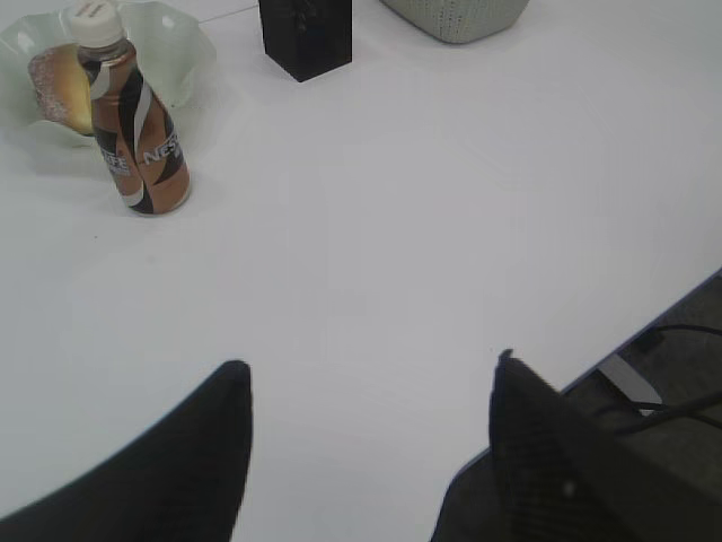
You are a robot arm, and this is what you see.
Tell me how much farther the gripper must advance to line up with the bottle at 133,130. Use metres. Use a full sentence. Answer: Ignoring sideways offset, the bottle at 133,130 is ahead of the fingertips along the gripper's pointing direction by 0.308 m.
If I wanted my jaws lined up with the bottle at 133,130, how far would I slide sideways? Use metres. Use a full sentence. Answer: With respect to the gripper tips, the lateral displacement of the bottle at 133,130 is 0.169 m to the left.
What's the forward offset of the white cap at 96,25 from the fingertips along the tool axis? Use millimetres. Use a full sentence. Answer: The approach depth from the fingertips to the white cap at 96,25 is about 280 mm.
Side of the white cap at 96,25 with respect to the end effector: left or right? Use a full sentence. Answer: Aligning the TCP with the white cap at 96,25 requires a shift to the left.
